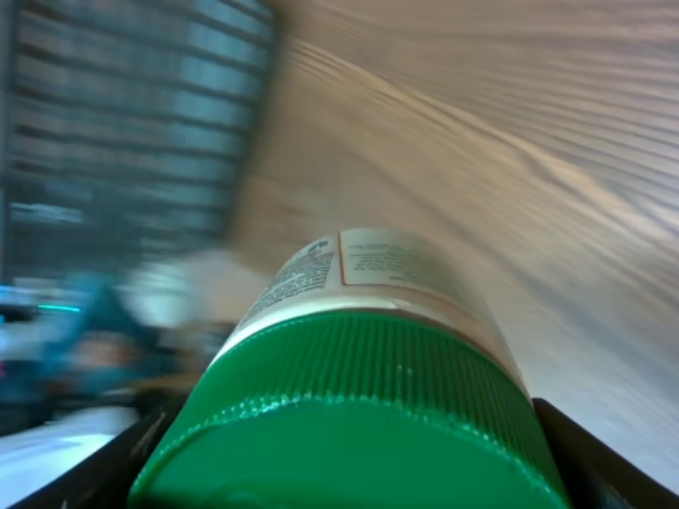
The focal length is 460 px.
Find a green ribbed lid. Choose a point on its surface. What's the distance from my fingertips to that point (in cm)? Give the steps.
Where the fingertips would meet: pixel (361, 420), depth ≈ 9.5 cm
Green ribbed lid: pixel (352, 412), depth ≈ 5.7 cm
Ahead = object depth - fingertip depth = 5.7 - 9.5 = -3.8 cm
Right of the fingertips ≈ -0.1 cm
Down from the fingertips ≈ -1.5 cm
Distance = √(ahead² + right² + down²) = √((-3.8)² + (-0.1)² + (-1.5)²) = 4.1 cm
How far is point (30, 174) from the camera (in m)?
0.434
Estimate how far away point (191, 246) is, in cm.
60.3
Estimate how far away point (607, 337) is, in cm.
26.2
